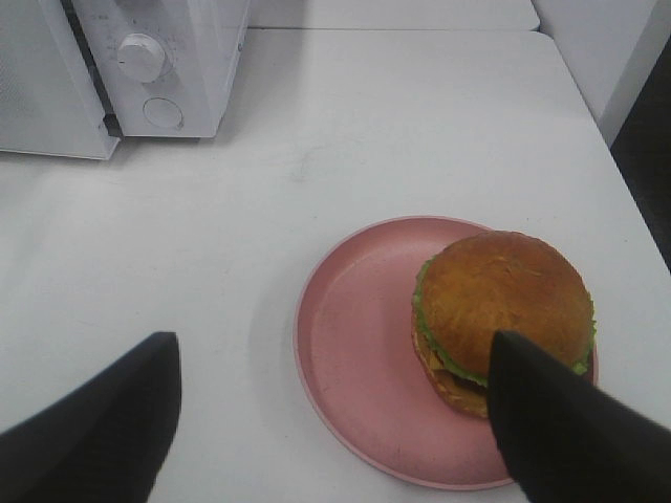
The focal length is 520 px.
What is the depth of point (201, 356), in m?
0.38
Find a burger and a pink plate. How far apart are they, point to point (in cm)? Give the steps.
Burger: at (504, 299), depth ≈ 30.3 cm
Pink plate: at (351, 347), depth ≈ 38.2 cm
Gap in the image plane ≈ 9.7 cm
Depth gap = 38.2 − 30.3 = 7.9 cm
Straight-line distance = √(gap in the image plane² + depth gap²) = √(9.7² + 7.9²) = 12.5 cm
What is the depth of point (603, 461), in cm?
7.7
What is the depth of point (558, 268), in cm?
31.3
